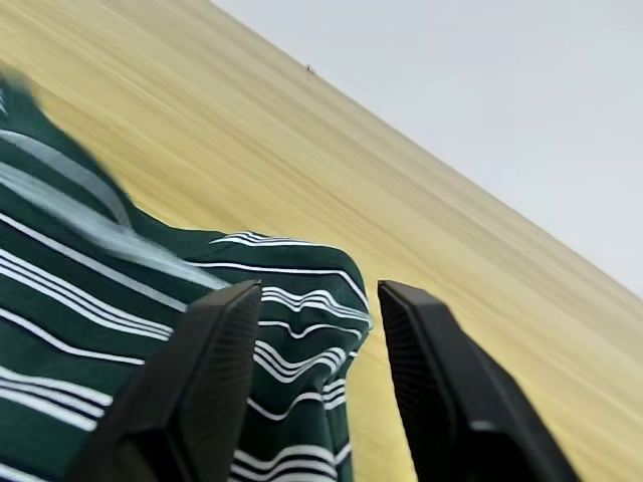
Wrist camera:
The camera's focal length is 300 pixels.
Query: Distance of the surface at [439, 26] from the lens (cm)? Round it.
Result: 41
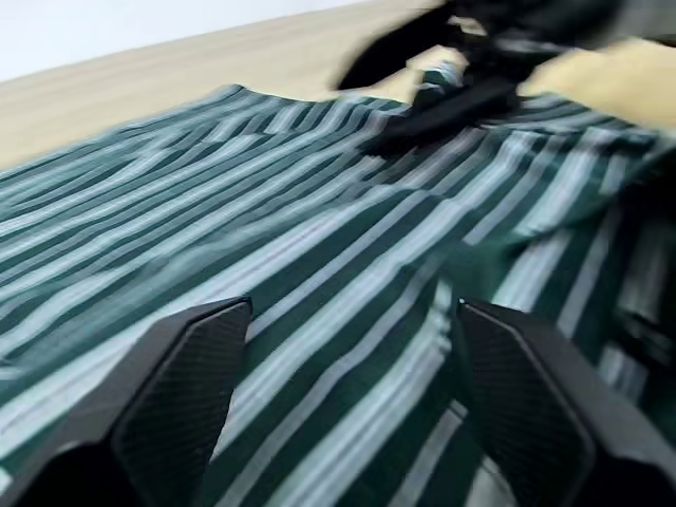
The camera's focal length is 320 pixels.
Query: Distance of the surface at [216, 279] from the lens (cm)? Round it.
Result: 14
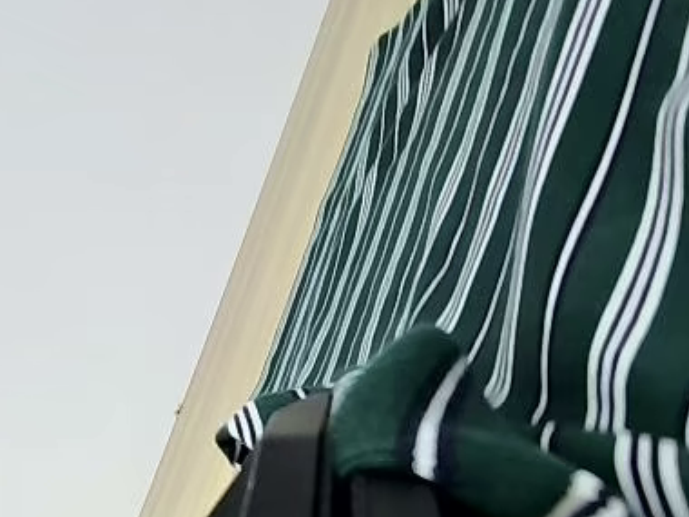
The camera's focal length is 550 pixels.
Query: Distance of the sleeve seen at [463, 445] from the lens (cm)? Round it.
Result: 6
